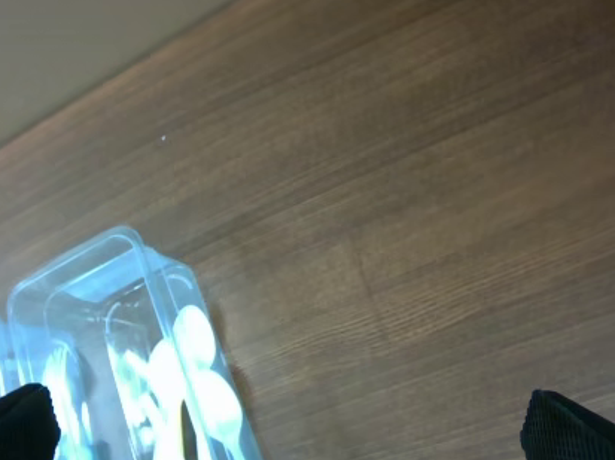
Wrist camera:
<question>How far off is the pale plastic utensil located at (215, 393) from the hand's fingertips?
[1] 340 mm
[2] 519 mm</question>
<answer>[1]</answer>
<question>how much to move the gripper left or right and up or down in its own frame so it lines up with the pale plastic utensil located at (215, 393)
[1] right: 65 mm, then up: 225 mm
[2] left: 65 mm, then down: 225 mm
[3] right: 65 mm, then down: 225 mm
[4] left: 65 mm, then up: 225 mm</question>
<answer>[2]</answer>
